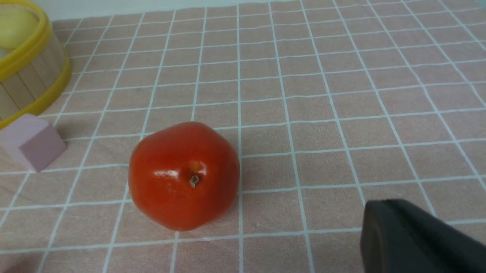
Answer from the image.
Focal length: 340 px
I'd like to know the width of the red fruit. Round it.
3 in

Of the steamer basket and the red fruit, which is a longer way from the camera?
the steamer basket

